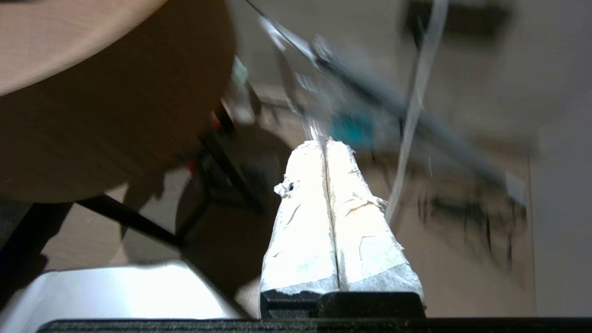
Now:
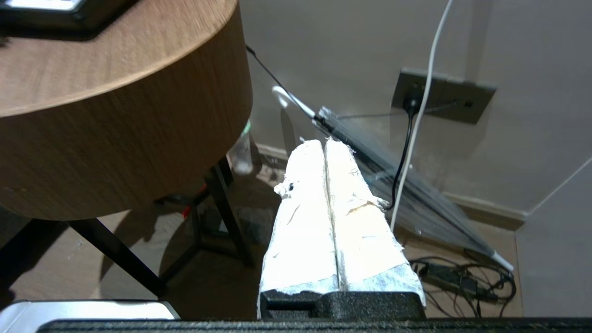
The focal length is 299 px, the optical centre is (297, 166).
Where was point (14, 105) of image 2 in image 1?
out of view
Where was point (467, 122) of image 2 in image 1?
[483, 44]
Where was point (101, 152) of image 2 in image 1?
[77, 133]
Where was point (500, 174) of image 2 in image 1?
[517, 101]
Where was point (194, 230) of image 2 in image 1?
[202, 185]
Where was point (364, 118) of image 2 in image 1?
[367, 51]
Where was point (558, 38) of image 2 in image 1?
out of view
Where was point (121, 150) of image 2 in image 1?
[99, 128]
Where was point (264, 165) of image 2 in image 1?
[267, 115]
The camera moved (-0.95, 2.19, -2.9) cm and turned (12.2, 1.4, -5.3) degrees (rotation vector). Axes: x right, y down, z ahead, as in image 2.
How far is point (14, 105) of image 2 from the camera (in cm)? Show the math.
Match in image 1: out of view, so can't triangulate
Estimated depth ≈ 24.6 cm
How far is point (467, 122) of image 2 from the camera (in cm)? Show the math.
Match in image 1: (483, 44)
Lens distortion: small
Without the rotation = (483, 44) rotated by (-12.2, -1.4, 5.3) degrees = (470, 130)
Shift in y = 130 - 122 = 8 px, too small to triangulate
Estimated depth ≈ 62.1 cm
